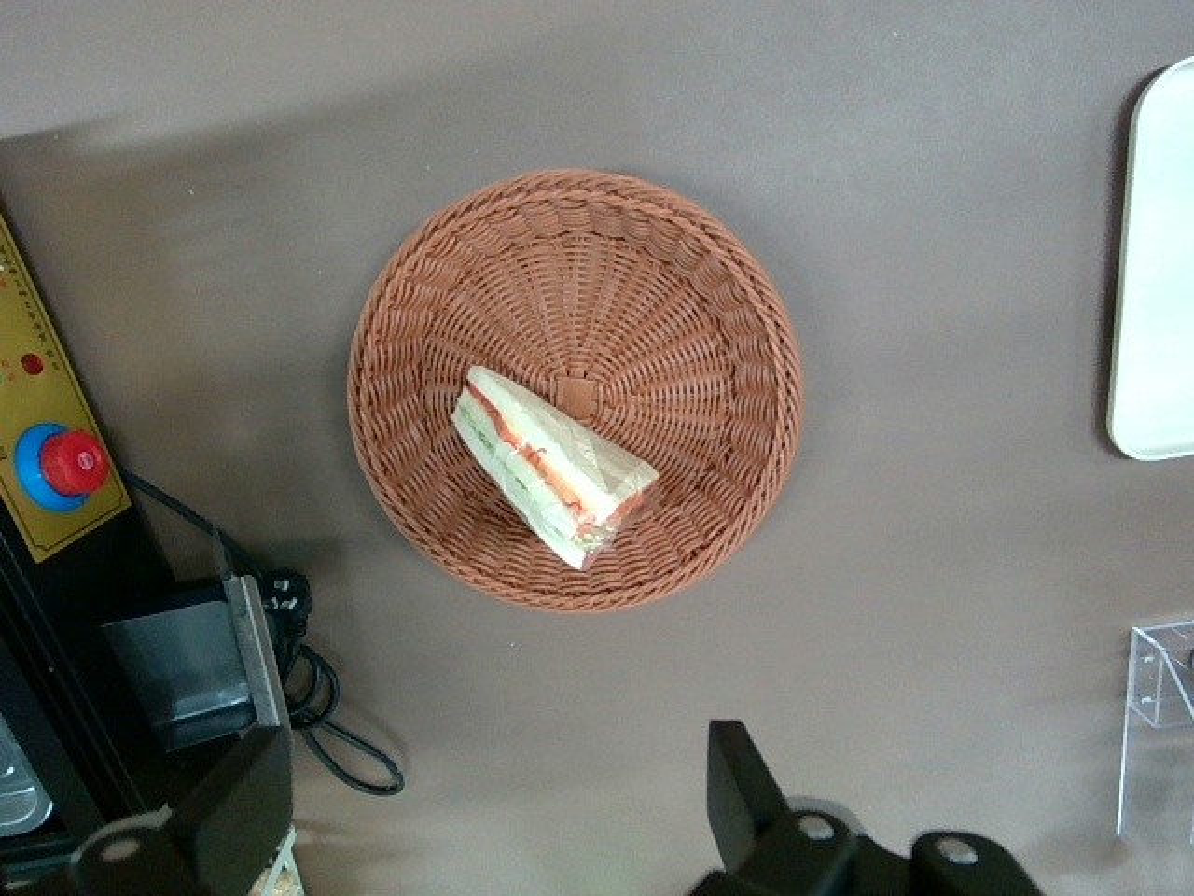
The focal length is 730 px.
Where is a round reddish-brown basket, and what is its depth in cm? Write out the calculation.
Position in the image: (709, 316)
Opposite edges: (347, 391), (801, 391)
Size in the image = 801 − 347 = 454 px
Physical size ≈ 29.0 cm
Distance from the camera = focal length × physical size / size in the image = 730 × 29.0 / 454 = 46.6 cm
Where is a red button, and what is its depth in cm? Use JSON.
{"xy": [66, 463], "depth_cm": 45.8}
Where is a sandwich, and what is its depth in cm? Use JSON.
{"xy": [555, 463], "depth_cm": 43.3}
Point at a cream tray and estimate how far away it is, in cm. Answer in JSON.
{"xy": [1161, 279], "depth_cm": 48.3}
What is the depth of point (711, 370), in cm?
50.3
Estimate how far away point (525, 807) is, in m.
0.64
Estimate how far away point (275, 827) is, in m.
0.14
